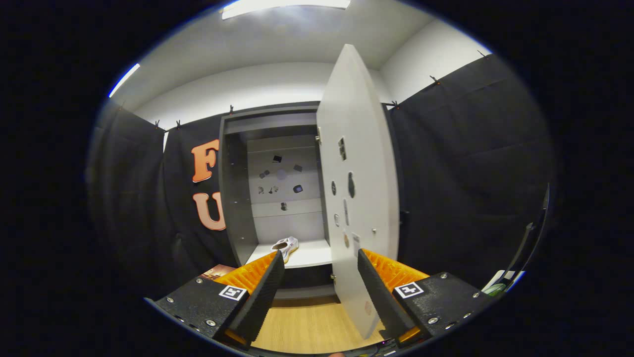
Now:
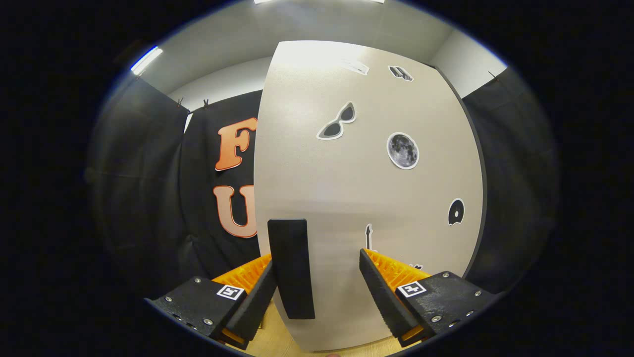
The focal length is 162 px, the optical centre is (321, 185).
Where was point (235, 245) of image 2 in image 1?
[213, 237]
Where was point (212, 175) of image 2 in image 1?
[190, 185]
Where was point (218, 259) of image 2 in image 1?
[201, 250]
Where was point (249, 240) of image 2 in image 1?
[222, 232]
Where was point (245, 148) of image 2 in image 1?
[213, 164]
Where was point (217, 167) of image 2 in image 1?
[194, 180]
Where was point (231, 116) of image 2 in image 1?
[200, 137]
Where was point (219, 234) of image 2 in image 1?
[200, 230]
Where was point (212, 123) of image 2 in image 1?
[186, 141]
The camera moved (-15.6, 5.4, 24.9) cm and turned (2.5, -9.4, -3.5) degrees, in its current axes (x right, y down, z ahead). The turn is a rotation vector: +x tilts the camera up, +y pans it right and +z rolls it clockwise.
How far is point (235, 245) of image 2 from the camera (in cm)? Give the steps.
Match in image 1: (213, 237)
Lens distortion: too large to triangulate
Estimated depth ≈ 71.8 cm
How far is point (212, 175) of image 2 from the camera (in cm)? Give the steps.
Match in image 1: (190, 185)
Lens distortion: too large to triangulate
Estimated depth ≈ 74.7 cm
